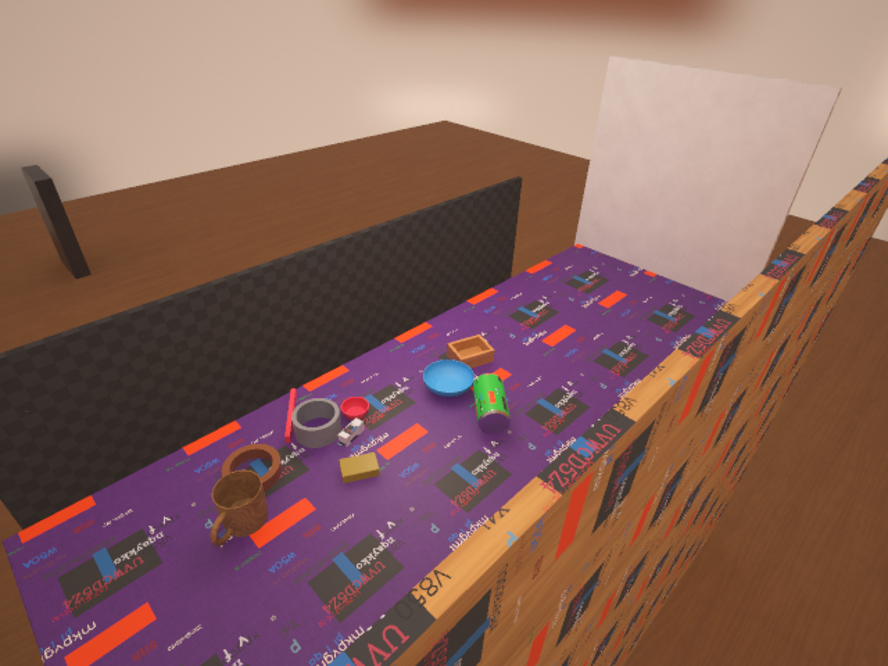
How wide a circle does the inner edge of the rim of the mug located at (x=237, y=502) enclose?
7 cm
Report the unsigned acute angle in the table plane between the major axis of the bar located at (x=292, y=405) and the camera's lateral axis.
81 degrees
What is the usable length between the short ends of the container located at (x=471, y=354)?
8 cm
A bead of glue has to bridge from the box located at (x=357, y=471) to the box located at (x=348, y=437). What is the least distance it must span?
4 cm
